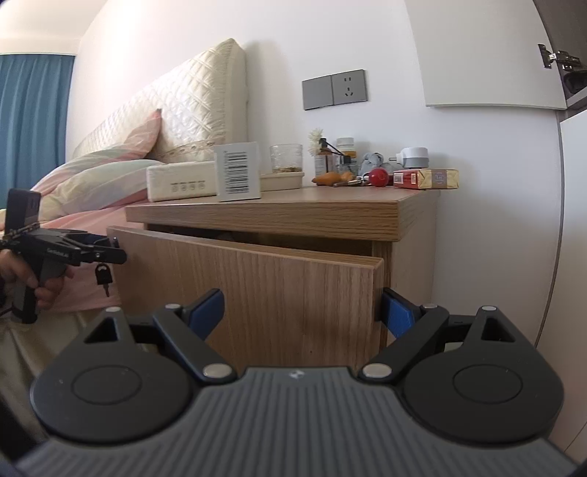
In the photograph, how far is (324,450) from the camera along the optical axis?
0.111ft

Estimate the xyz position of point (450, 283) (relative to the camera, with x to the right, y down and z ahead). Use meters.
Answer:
(0.351, 0.130, 0.552)

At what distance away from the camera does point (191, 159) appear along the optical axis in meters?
0.700

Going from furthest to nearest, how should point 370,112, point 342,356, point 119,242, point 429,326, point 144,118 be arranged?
point 144,118
point 370,112
point 119,242
point 342,356
point 429,326

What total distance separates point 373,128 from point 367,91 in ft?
0.307

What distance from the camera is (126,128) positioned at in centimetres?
91.8

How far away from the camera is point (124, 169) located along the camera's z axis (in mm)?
505

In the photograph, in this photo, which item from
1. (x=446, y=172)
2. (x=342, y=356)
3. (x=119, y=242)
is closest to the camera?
(x=342, y=356)

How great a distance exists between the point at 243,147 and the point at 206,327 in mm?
165

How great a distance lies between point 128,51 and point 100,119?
0.527 meters

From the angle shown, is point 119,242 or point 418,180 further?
point 119,242

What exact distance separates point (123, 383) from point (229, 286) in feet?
0.371

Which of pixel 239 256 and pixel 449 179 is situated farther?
pixel 449 179

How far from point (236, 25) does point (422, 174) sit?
0.844m

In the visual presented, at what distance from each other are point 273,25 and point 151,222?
69.6cm

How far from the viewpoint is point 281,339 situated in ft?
0.459

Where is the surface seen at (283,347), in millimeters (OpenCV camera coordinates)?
(-8, 66, 140)

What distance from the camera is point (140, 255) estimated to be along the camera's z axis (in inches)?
9.55

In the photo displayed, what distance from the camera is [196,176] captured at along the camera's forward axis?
40.1 centimetres

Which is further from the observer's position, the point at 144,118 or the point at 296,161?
the point at 144,118

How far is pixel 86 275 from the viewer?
0.346 m

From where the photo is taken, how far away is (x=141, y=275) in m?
0.249

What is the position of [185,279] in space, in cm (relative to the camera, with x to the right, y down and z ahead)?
(-8.3, 3.8, 18.7)
